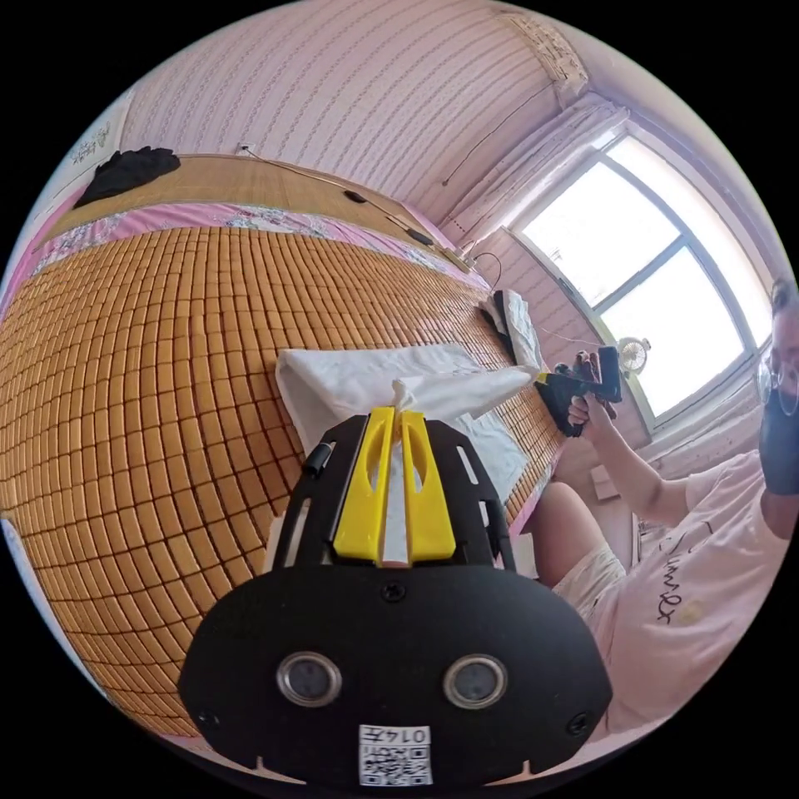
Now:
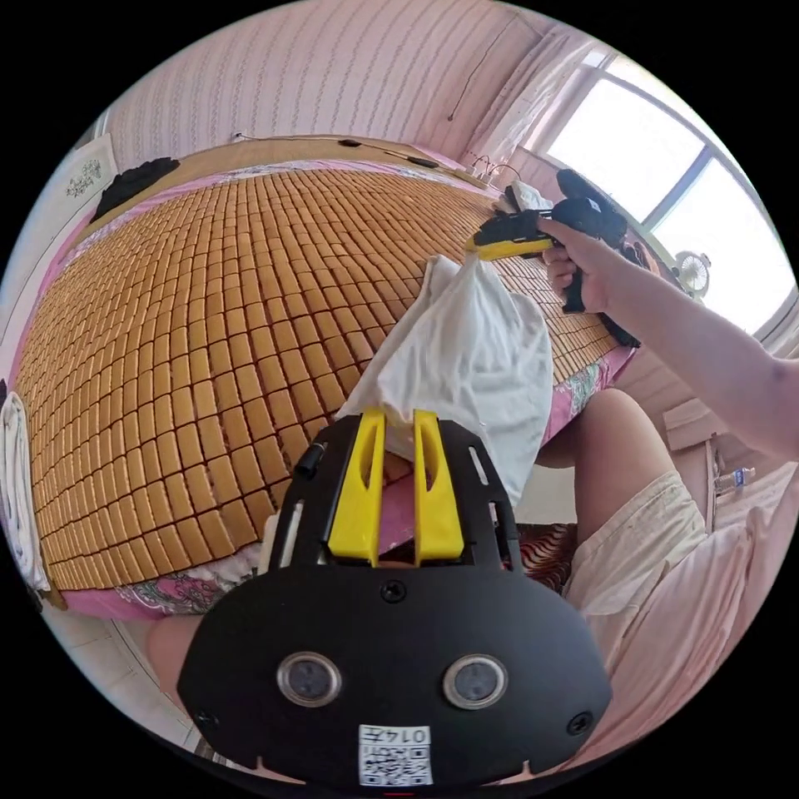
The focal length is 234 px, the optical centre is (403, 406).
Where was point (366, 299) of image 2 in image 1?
hidden
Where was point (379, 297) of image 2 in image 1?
hidden
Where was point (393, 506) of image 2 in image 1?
hidden
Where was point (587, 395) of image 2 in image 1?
[542, 490]
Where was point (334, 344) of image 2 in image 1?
hidden
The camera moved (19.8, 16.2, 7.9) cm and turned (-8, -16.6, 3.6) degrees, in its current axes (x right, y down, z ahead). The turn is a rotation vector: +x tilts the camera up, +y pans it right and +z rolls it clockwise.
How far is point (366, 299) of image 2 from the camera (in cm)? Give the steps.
Match in image 1: hidden, so can't triangulate
Depth ≈ 27.4 cm
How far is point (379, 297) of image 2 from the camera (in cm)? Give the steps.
Match in image 1: hidden, so can't triangulate
Depth ≈ 28.1 cm
